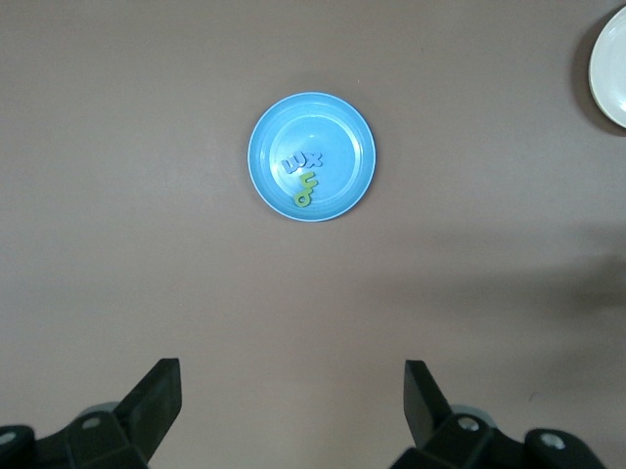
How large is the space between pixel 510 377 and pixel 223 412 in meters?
0.497

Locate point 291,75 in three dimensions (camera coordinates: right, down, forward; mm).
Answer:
(-38, -259, 599)

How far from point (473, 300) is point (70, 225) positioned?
2.263ft

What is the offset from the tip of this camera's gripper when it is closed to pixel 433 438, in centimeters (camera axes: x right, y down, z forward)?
(4.2, -0.9, -6.4)

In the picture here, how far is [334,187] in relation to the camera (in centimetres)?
60.7

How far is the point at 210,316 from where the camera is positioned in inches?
25.44

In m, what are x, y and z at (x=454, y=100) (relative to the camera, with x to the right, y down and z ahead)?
(0.218, -0.218, 0.594)

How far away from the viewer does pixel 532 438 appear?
0.321 feet

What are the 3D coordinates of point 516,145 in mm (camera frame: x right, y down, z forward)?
(318, -149, 597)

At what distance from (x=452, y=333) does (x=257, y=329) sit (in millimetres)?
328

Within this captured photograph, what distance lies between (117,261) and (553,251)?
0.725 metres

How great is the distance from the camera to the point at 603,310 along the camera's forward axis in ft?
2.031

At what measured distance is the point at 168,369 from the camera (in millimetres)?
139

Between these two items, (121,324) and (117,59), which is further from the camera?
(121,324)

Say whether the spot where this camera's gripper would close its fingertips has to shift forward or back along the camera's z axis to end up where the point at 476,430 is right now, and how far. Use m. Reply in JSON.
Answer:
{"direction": "back", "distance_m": 0.063}

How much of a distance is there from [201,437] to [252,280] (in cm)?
30.2

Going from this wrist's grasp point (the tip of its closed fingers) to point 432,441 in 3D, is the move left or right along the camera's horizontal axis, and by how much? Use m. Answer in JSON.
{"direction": "right", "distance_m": 0.041}

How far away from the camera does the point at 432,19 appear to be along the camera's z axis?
1.910 ft

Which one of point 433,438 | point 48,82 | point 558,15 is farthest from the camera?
point 48,82

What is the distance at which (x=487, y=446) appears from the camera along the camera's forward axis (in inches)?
3.82

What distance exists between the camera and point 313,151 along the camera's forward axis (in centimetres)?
60.5

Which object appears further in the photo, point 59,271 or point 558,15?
point 59,271

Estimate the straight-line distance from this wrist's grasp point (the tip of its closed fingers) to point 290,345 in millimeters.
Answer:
497

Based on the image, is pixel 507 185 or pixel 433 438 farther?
pixel 507 185

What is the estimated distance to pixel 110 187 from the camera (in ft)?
2.067

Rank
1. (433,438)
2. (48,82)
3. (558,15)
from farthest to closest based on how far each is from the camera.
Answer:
(48,82), (558,15), (433,438)

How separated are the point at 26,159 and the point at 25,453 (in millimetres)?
700
